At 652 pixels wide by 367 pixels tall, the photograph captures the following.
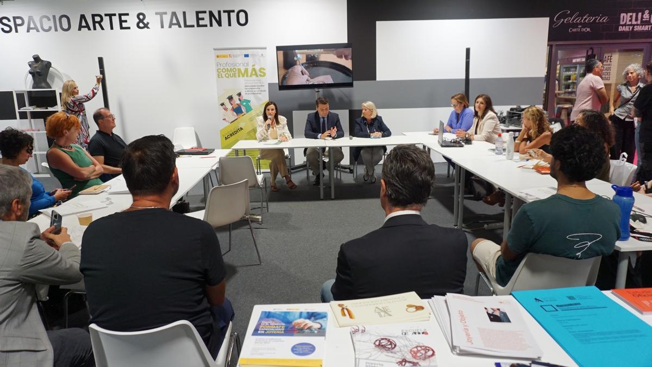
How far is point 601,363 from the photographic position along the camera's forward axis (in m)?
1.06

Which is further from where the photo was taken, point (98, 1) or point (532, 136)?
point (98, 1)

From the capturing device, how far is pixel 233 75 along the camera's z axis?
261 inches

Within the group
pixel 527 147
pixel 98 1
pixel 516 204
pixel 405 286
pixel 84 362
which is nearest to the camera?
pixel 405 286

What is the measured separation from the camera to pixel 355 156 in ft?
19.9

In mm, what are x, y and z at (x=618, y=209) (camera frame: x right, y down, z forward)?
(1254, 109, 1799)

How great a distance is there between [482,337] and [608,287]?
1.71 m

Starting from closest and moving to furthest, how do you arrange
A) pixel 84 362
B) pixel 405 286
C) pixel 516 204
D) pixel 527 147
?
pixel 405 286, pixel 84 362, pixel 516 204, pixel 527 147

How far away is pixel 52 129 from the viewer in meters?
3.15

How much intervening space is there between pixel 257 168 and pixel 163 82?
2150 millimetres

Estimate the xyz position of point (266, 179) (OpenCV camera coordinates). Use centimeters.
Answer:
(-93, -6, 653)

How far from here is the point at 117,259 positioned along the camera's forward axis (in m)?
1.32

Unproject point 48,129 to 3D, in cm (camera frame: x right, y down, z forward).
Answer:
(-208, -40, 315)

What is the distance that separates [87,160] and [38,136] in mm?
4372

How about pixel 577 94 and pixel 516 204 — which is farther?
pixel 577 94

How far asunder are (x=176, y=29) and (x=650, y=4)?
769 cm

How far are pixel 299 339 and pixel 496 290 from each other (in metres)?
1.28

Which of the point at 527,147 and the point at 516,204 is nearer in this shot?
the point at 516,204

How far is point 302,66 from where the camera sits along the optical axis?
6566mm

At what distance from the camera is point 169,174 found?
5.13ft

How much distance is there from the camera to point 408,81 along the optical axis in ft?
22.8

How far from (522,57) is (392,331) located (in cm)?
697

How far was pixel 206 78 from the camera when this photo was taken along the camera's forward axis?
679 centimetres
